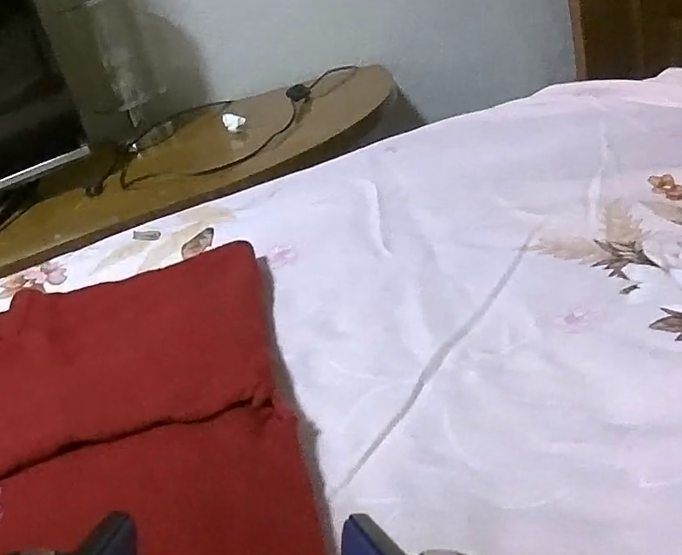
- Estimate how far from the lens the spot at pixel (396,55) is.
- about 1254 millimetres
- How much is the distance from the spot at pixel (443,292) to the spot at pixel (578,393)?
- about 117 millimetres
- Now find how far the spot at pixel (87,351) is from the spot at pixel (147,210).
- about 489 millimetres
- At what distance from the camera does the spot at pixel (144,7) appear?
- about 1085 millimetres
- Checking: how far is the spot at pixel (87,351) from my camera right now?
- about 367 millimetres
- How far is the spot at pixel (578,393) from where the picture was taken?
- about 274 millimetres
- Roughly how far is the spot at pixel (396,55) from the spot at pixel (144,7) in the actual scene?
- about 495 millimetres
